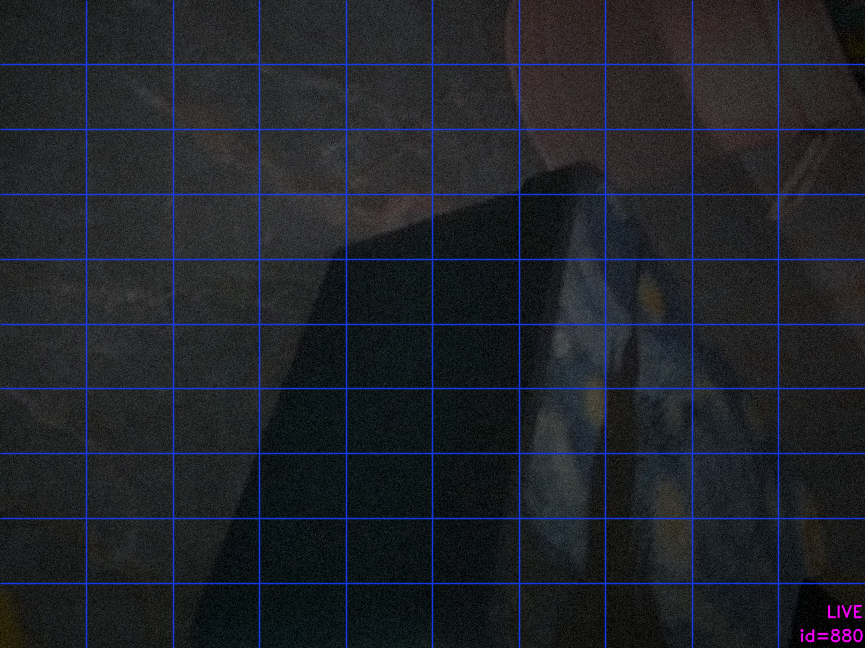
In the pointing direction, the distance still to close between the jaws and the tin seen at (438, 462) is 0.089 m.
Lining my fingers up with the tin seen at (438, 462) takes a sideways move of 0.005 m right.
